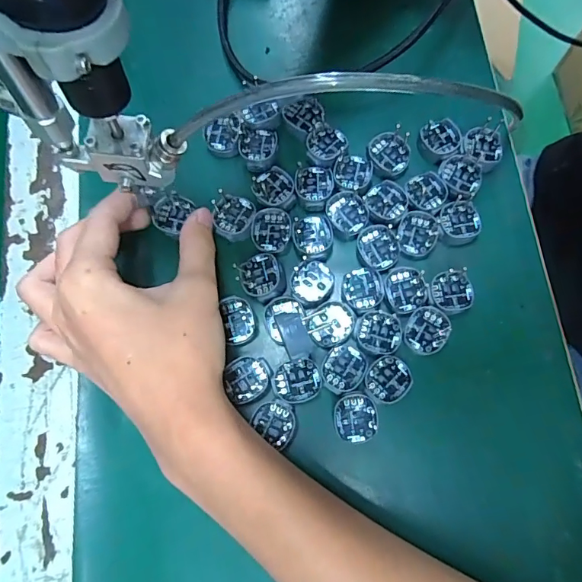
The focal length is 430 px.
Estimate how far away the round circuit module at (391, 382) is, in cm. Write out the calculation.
Endpoints: (388, 355), (388, 403)
Actual span ≈ 2.8 cm
Apparent span = 403 - 355 = 48 px
Depth = focal length × actual span / apparent span = 430 × 2.8 / 48 = 25.1 cm
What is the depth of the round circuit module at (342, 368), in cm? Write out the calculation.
Endpoints: (346, 342), (346, 393)
Actual span ≈ 2.9 cm
Apparent span = 393 - 342 = 51 px
Depth = focal length × actual span / apparent span = 430 × 2.9 / 51 = 24.5 cm
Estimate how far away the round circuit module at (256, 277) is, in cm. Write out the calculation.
Endpoints: (252, 256), (271, 299)
Actual span ≈ 2.9 cm
Apparent span = √((271 - 252)² + (299 - 256)²) = 47 px
Depth = focal length × actual span / apparent span = 430 × 2.9 / 47 = 26.5 cm
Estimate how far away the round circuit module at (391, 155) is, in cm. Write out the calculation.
Endpoints: (380, 133), (403, 173)
Actual span ≈ 3.1 cm
Apparent span = √((403 - 380)² + (173 - 133)²) = 46 px
Depth = focal length × actual span / apparent span = 430 × 3.1 / 46 = 29.0 cm
